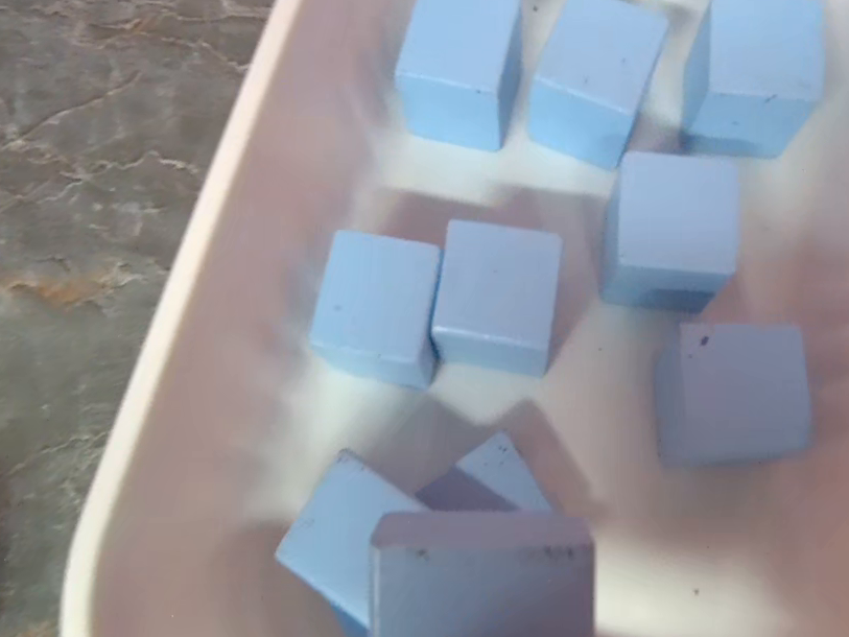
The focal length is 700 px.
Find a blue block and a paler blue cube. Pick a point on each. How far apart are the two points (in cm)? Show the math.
Blue block: at (603, 46), depth ≈ 19.0 cm
Paler blue cube: at (464, 38), depth ≈ 19.3 cm
Offset across the image ≈ 3.8 cm
Depth offset = 19.3 − 19.0 = 0.3 cm
Straight-line distance = √(offset across the image² + depth offset²) = √(3.8² + 0.3²) = 3.8 cm
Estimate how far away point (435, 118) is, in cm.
20.9
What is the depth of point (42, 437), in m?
0.208
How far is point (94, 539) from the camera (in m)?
0.136
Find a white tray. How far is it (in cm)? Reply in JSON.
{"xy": [791, 581], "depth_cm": 18.0}
